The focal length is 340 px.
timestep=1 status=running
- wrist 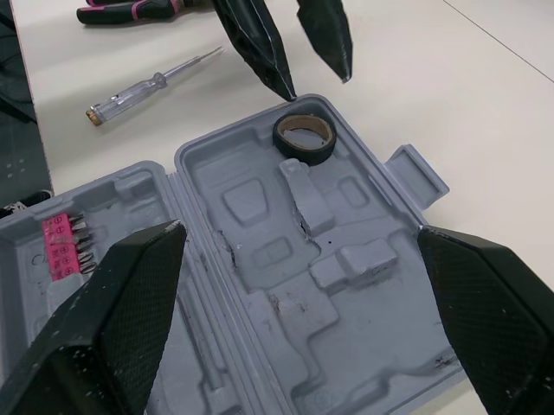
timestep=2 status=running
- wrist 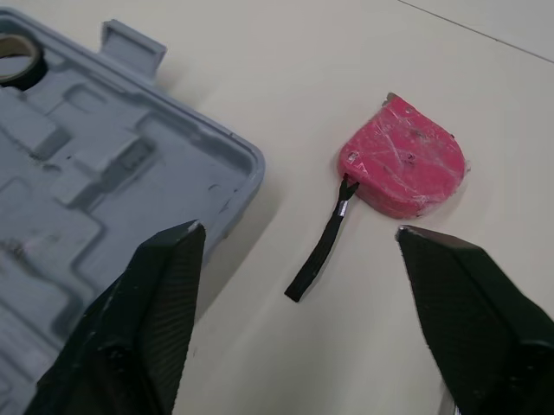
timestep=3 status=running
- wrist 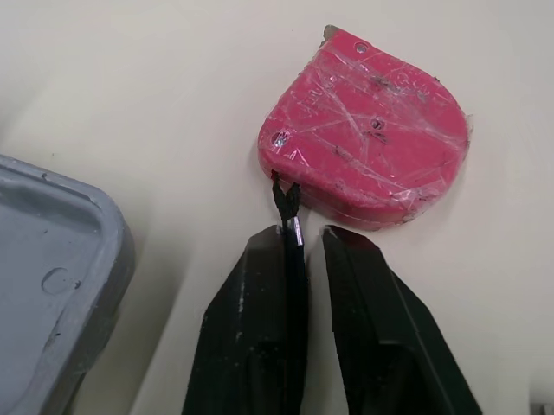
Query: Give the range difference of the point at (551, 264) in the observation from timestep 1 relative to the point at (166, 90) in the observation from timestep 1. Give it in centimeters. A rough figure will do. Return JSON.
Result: {"value_cm": -9}
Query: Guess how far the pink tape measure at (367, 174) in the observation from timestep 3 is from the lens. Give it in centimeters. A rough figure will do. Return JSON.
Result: {"value_cm": 9}
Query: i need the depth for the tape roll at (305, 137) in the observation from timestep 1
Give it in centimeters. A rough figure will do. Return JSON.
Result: {"value_cm": 25}
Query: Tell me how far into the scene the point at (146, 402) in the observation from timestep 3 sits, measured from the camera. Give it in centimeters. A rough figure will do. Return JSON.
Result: {"value_cm": 8}
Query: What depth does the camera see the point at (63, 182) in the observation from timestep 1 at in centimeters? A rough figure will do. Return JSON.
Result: {"value_cm": 26}
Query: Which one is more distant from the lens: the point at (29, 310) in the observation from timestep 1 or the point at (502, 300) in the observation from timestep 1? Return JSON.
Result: {"value": "point at (29, 310) in the observation from timestep 1"}
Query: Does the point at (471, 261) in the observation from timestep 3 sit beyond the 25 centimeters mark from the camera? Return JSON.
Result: {"value": false}
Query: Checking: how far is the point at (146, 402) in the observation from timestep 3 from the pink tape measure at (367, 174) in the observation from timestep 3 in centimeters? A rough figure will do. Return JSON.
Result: {"value_cm": 8}
